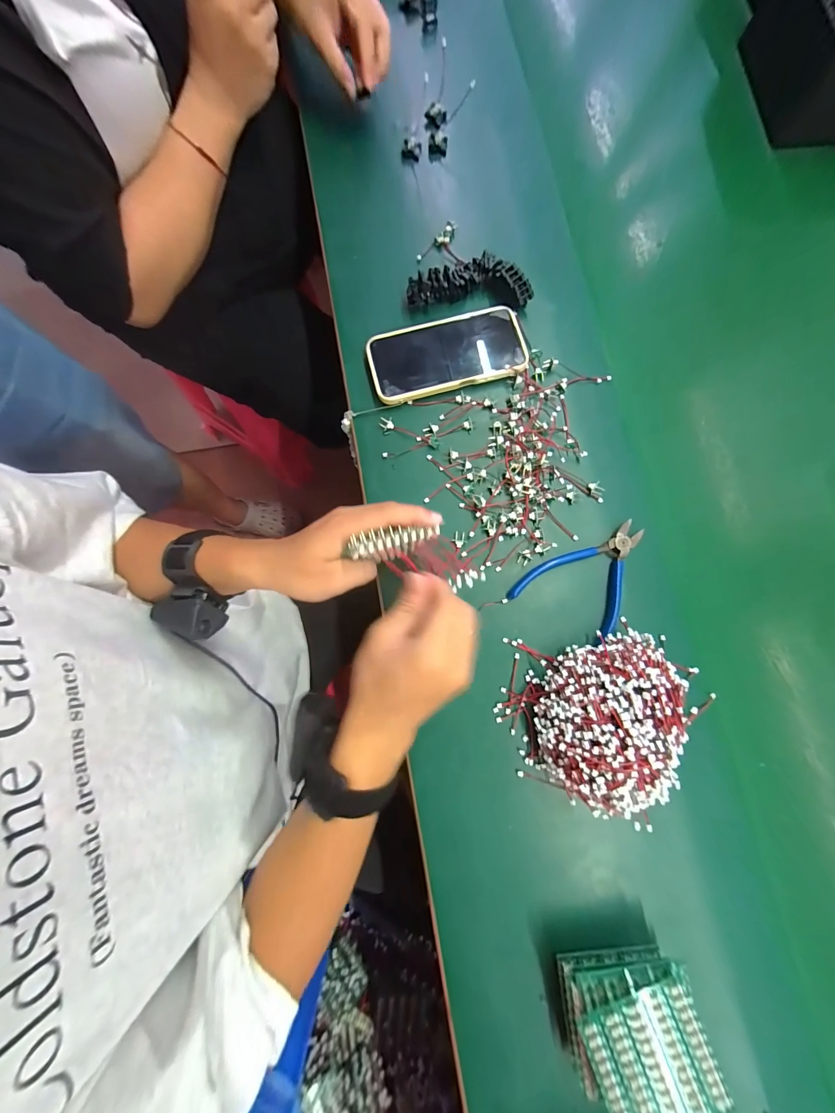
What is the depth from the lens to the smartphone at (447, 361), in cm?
40.6
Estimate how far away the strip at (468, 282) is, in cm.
40.5
